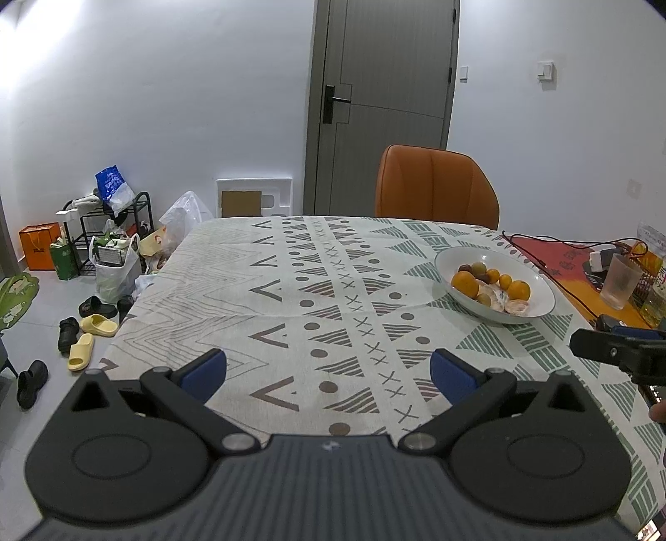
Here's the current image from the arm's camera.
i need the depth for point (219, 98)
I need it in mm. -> Close to 1458 mm.
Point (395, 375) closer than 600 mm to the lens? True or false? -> true
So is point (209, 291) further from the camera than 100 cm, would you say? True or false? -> false
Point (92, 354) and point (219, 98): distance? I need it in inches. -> Estimated: 59 in.
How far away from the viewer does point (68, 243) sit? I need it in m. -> The depth is 1.50 m.
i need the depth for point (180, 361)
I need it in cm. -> It's roughly 28 cm from the lens.
